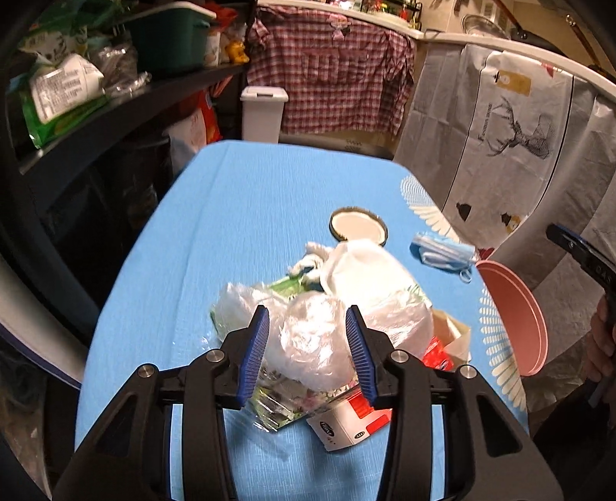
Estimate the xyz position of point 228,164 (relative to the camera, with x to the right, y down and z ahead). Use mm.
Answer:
(-138, -149, 379)

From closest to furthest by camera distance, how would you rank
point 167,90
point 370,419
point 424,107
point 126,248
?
1. point 370,419
2. point 167,90
3. point 126,248
4. point 424,107

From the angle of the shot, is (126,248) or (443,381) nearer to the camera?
(443,381)

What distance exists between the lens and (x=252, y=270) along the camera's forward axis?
236 mm

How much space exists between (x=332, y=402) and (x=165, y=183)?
563 millimetres

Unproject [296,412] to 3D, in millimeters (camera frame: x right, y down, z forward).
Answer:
(-8, 110, 135)

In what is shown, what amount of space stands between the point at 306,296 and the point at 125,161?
0.50 meters

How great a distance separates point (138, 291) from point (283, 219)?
0.630 feet

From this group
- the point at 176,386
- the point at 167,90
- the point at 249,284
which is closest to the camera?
the point at 176,386

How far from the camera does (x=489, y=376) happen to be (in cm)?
18.1

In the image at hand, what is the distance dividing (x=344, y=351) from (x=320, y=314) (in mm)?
27

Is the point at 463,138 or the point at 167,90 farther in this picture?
the point at 463,138

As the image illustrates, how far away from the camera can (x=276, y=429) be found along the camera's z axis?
127mm

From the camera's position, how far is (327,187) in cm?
37.5

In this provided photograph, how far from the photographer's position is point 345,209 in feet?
1.08

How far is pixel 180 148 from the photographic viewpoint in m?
0.47

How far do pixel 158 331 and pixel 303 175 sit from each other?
0.32 m

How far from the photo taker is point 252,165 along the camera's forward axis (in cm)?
38.8

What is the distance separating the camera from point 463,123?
57.0cm

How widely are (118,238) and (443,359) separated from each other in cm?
51.8

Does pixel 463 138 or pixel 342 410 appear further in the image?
pixel 463 138

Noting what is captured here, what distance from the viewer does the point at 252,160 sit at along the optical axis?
399 mm

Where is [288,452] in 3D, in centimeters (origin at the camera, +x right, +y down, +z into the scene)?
(-1.4, 14.5, 12.5)
